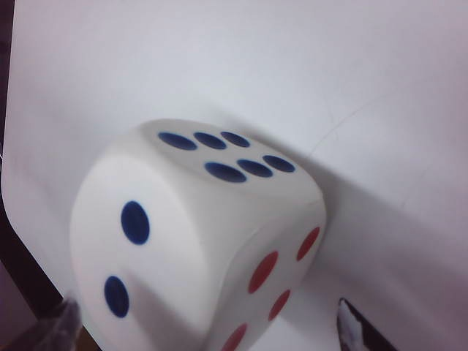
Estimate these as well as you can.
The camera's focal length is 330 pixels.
- What 3D move, in the hand's own frame, puts the fingertips on the dice?
- left: 0.1in; up: 0.7in; forward: 0.6in
